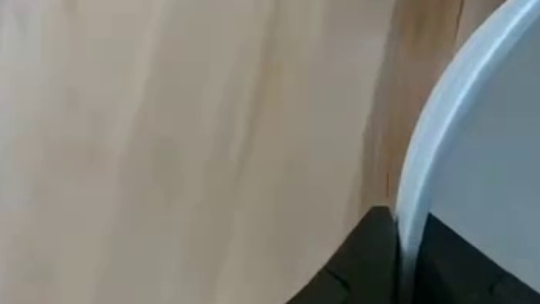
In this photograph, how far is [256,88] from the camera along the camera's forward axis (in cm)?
30.9

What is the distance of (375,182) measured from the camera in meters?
0.302

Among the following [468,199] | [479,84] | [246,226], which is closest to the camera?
[479,84]

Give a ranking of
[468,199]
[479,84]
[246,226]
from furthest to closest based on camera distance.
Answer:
[246,226]
[468,199]
[479,84]

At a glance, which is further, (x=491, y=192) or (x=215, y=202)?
(x=215, y=202)

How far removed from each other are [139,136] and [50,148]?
50 mm

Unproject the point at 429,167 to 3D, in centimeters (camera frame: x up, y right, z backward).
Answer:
(-0.3, 2.9, -8.8)

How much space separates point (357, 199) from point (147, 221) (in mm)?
123

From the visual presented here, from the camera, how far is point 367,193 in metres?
0.302

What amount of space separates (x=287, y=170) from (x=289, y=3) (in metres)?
0.103

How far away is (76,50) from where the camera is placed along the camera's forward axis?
1.035 ft

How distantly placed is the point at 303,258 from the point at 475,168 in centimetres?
19.9

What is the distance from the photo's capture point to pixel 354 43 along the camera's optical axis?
308 mm

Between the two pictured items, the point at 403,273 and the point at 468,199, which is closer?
the point at 403,273

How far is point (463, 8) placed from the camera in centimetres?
30.6

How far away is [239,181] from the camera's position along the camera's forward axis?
0.306 meters

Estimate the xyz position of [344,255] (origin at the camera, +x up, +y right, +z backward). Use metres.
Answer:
(-0.017, 0.012, -0.080)

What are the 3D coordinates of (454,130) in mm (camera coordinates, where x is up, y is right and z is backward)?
(4, 34, -88)

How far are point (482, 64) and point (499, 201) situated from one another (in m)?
0.048

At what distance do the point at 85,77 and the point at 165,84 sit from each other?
4.5cm

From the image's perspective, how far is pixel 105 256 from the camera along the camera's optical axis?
307 millimetres

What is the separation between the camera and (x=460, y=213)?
116mm

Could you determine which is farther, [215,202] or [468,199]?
[215,202]
